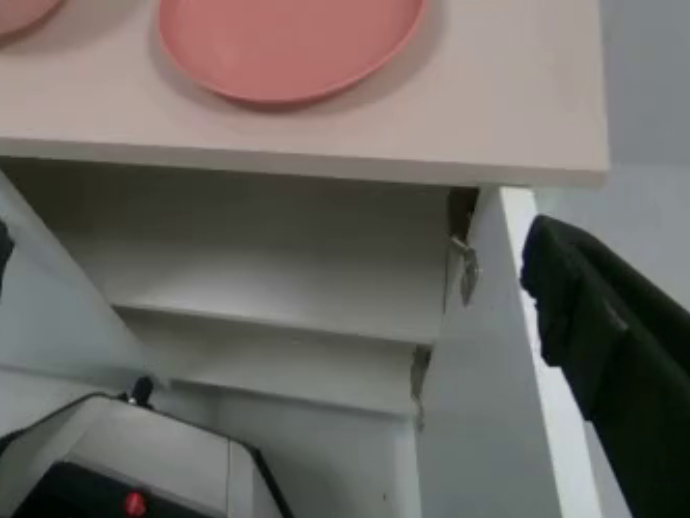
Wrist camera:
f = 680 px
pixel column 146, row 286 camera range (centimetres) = 75
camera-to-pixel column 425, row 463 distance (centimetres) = 91
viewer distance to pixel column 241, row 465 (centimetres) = 86
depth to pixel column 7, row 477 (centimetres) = 86
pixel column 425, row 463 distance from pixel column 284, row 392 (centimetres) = 21
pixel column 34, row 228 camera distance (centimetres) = 55
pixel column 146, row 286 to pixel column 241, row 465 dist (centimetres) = 27
